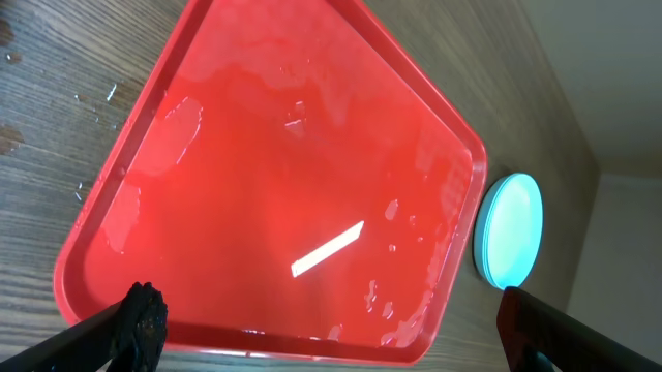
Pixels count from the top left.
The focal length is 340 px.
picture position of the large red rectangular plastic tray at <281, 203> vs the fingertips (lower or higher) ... Higher.
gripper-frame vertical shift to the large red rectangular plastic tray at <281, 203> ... Down by 5.9 cm.
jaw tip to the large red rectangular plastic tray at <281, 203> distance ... 18.3 cm.
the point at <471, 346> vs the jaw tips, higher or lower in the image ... Lower.
